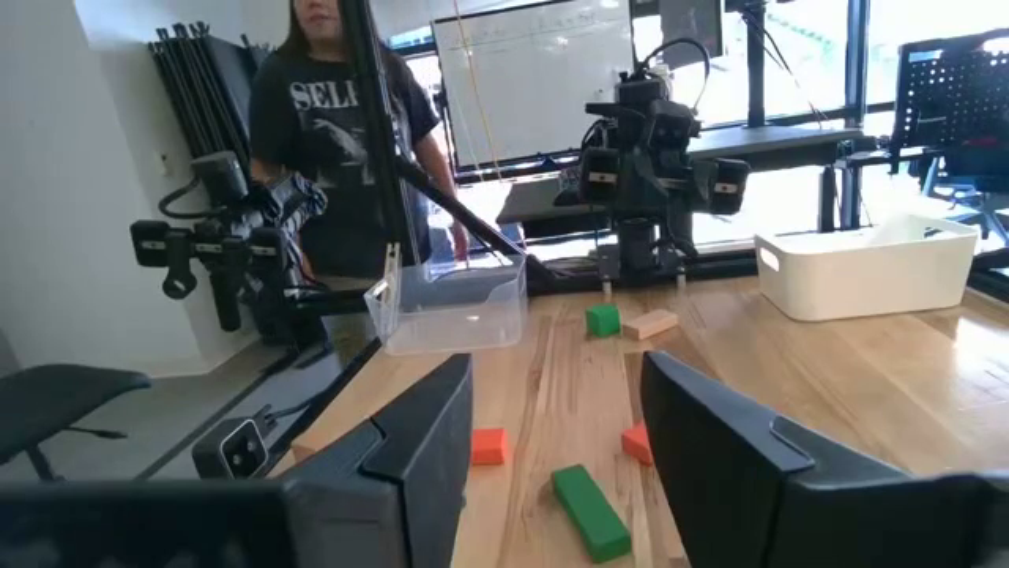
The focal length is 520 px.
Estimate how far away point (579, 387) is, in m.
0.515
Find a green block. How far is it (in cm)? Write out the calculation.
Position in the image: (579, 494)
Opposite edges: (575, 521), (608, 503)
Span in pixels = √((608 − 575)² + (521 − 503)²) = 38 px
Actual span ≈ 2.5 cm
Distance from the camera = focal length × actual span ÷ span in pixels = 520 × 2.5 ÷ 38 = 34.2 cm
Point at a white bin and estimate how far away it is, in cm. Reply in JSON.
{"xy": [891, 269], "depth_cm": 54.6}
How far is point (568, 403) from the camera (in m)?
0.489
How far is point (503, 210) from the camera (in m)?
1.252
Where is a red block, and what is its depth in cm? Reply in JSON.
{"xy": [632, 450], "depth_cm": 39.8}
